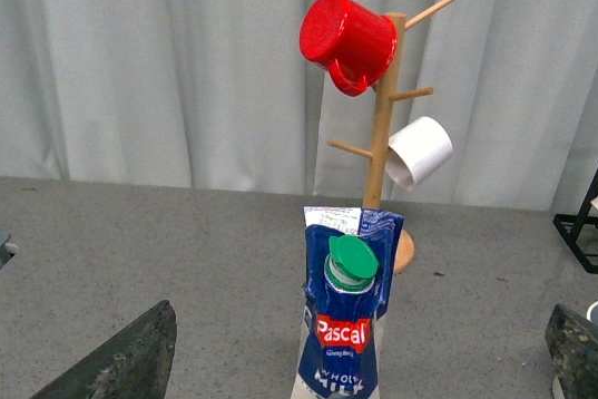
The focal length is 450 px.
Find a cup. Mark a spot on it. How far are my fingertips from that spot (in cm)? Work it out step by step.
Where the fingertips would meet: at (356, 330), depth ≈ 10.2 cm
Cup: at (347, 39), depth ≈ 40.1 cm
Forward = object depth − fingertip depth = 40.1 − 10.2 = 29.9 cm
Right of the fingertips ≈ 1.9 cm
Down from the fingertips ≈ -20.0 cm
Straight-line distance = √(forward² + right² + down²) = √(29.9² + 1.9² + (-20.0)²) = 36.0 cm
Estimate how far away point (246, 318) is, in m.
0.483
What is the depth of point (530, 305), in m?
0.529
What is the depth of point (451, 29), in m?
0.572
